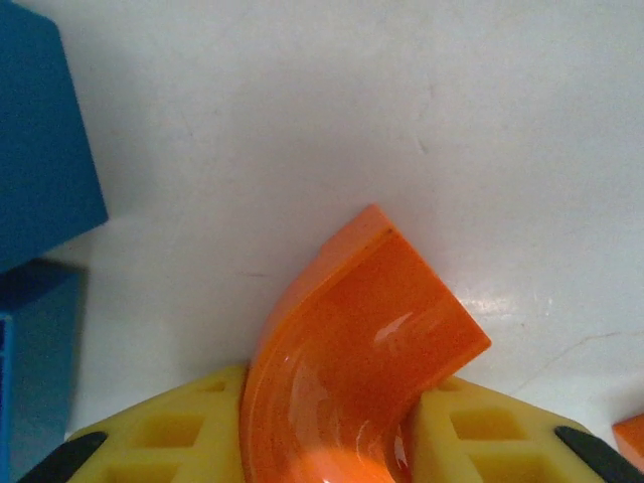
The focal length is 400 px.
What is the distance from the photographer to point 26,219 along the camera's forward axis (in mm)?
58

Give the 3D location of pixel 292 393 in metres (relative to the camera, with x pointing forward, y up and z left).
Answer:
(0.074, -0.029, 0.006)

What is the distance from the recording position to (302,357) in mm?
74

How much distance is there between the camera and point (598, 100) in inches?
3.21

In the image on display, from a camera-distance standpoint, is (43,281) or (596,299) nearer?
(43,281)

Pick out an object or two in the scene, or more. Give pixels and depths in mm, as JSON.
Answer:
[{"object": "blue bricks", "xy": [40, 131], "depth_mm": 64}, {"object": "orange arch", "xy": [352, 352], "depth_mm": 74}]

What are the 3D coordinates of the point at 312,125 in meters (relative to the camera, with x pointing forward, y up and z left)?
(0.080, 0.023, 0.002)

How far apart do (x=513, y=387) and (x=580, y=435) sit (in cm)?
4.1

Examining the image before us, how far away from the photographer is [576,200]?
8.7 cm

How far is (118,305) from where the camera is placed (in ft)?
0.289

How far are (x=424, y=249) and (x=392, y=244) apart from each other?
1.9cm

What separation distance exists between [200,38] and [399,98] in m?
0.040

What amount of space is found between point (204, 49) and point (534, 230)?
0.079m

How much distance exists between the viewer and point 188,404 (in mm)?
73

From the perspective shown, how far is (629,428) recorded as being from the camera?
0.103 meters

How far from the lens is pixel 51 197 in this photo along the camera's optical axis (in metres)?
0.065
